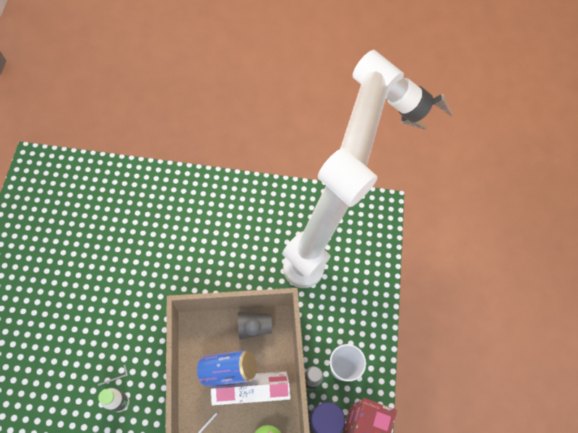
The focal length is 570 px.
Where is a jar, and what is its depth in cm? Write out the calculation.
Location: (326, 418)
Opposite edges: (308, 417), (344, 417)
Apparent size = 344 - 308 = 36 px
Actual size ~ 7.7 cm
Distance from the camera = focal length * actual size / apparent size = 570 * 7.7 / 36 = 121.9 cm
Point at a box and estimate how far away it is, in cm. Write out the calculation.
Location: (253, 390)
Opposite edges: (211, 391), (289, 385)
Apparent size = sqrt((289 - 211)**2 + (391 - 385)**2) = 78 px
Actual size ~ 17.1 cm
Distance from the camera = focal length * actual size / apparent size = 570 * 17.1 / 78 = 125.0 cm
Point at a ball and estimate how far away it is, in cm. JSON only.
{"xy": [252, 327], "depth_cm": 129.2}
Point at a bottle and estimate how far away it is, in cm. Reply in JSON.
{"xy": [113, 400], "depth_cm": 120.8}
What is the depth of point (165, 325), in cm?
138.6
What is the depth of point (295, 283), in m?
1.411
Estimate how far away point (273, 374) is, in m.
1.322
